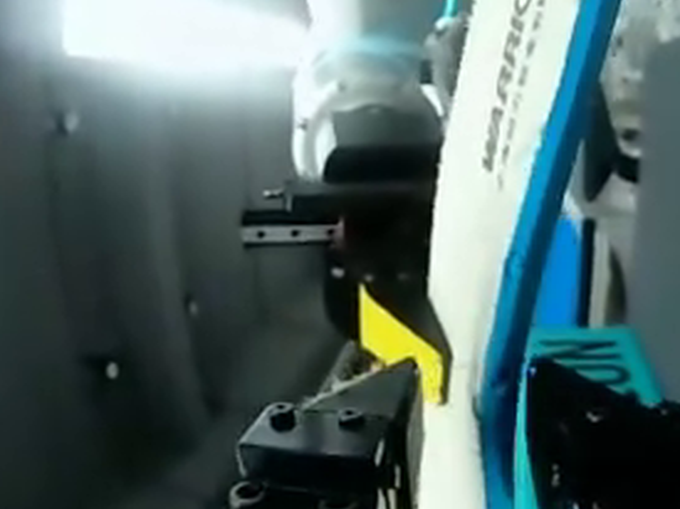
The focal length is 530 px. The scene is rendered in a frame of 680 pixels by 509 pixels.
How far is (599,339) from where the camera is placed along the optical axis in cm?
62.2

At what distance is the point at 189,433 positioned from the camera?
3947 mm

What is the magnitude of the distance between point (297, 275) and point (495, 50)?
540.2 centimetres

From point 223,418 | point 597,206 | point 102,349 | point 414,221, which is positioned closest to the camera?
point 414,221

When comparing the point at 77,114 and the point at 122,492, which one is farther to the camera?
the point at 122,492

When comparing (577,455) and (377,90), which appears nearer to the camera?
(577,455)

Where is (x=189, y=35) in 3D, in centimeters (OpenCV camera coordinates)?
(-68.9, -89.1, 204.4)

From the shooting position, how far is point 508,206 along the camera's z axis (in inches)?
3.37

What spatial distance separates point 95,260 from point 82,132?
737 millimetres

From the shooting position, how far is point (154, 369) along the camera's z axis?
3519 millimetres

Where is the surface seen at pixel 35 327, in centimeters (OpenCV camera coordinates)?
(-167.6, 44.1, 247.9)

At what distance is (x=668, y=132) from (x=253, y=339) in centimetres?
459.9

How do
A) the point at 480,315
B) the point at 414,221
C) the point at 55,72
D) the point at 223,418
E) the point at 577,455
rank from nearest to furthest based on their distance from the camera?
the point at 577,455 → the point at 480,315 → the point at 414,221 → the point at 55,72 → the point at 223,418

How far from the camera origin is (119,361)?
3173 millimetres

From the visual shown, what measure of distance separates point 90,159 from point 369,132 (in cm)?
286.8

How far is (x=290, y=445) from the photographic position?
82mm

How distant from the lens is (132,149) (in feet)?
9.80

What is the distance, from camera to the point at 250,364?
4.79 metres

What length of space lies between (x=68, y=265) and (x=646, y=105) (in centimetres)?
288.3

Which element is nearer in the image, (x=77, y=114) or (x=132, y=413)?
(x=77, y=114)

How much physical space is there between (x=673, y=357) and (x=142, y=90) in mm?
3119

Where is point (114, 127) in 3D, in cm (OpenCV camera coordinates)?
(-135.3, -67.6, 280.8)

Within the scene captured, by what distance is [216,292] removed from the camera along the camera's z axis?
4.18 metres
